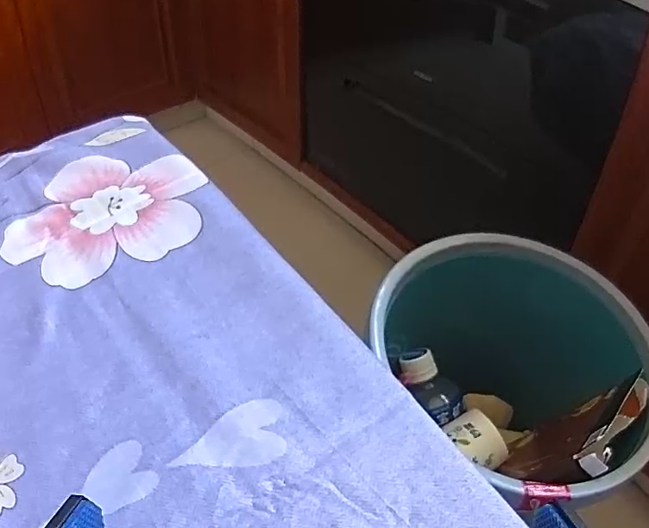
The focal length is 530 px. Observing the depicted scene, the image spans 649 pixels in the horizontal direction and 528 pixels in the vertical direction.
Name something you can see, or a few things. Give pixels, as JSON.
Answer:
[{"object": "blue-labelled plastic bottle", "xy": [431, 389]}]

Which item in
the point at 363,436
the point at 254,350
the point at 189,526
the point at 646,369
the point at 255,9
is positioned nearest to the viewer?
the point at 189,526

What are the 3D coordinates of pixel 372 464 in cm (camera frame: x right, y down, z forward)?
(2.2, 9.1, 23.0)

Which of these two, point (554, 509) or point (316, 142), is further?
point (316, 142)

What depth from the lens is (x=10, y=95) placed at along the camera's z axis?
3.540ft

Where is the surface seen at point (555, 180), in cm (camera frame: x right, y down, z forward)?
(28.5, -11.3, 61.3)

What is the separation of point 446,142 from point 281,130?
1.557 ft

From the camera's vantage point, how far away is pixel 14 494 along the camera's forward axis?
0.209m

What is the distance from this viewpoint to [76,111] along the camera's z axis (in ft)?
4.013

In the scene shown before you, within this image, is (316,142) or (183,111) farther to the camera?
(183,111)

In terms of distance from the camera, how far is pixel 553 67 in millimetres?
544

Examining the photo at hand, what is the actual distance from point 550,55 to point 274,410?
51.5 cm

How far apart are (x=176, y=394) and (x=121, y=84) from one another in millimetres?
1229

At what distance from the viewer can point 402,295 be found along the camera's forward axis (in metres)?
0.417

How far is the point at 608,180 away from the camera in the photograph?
1.772 feet

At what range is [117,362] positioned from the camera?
0.891 feet

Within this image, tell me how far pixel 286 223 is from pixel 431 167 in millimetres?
400

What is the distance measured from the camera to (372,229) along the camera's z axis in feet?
3.323
